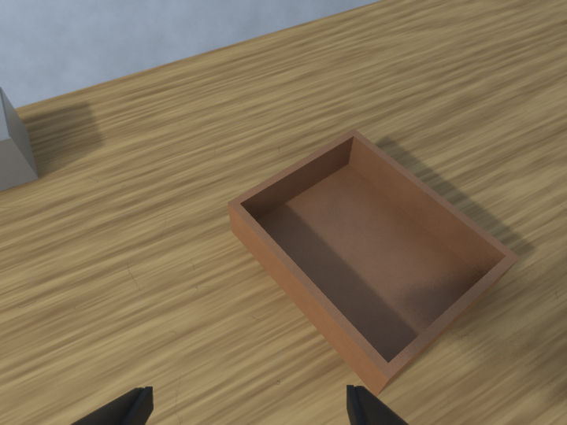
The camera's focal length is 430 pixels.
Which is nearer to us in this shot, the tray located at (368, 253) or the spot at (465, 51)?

The tray located at (368, 253)

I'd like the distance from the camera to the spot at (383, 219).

10 inches

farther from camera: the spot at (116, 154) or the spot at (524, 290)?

The spot at (116, 154)

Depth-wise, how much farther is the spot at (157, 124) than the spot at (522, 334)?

3 inches

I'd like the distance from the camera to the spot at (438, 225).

9 inches

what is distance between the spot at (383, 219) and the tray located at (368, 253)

1 inch

